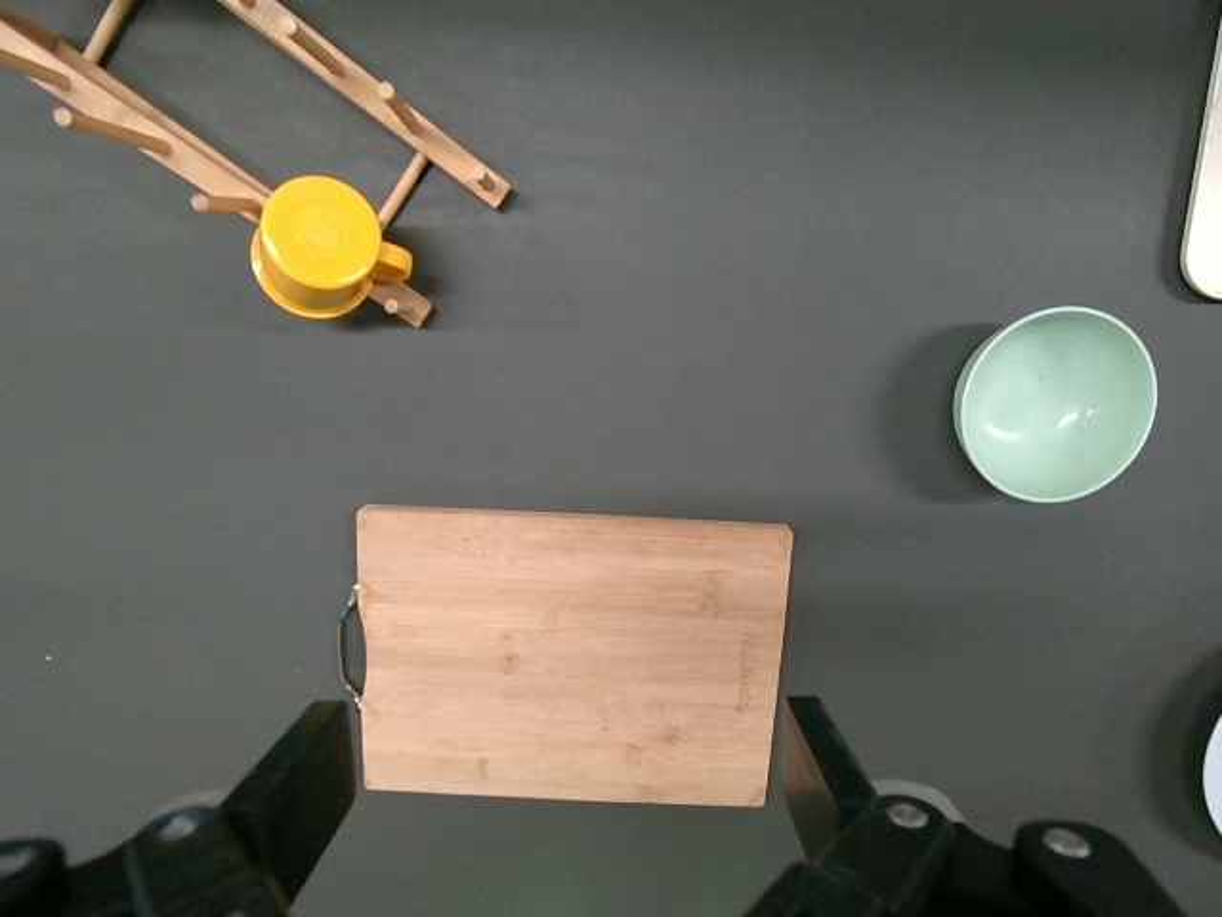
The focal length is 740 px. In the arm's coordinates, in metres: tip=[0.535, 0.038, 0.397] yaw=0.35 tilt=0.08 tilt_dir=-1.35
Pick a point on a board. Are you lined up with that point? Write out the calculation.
Board: pixel (569, 652)
Spot straight below the gripper: (609, 457)
Error right in the image ≈ -0.033 m
Error up in the image ≈ -0.153 m
Image right, in the arm's axes = (cos(yaw), sin(yaw)) = (cos(0.35), sin(0.35)) = (0.939, 0.343)
Image up, in the arm's axes = (-sin(yaw), cos(yaw)) = (-0.343, 0.939)
Move = error right × image right + error up × image up = -0.033 × (0.939, 0.343) + (-0.153) × (-0.343, 0.939) = (0.021, -0.155) m
Target = tip + move = (0.535, 0.038) + (0.021, -0.155) = (0.556, -0.117) m
Distance to move = √(0.021² + (-0.155)²) = 0.156 m
Lined up (within 0.02 m)? 0.156 ≥ 0.02, so no
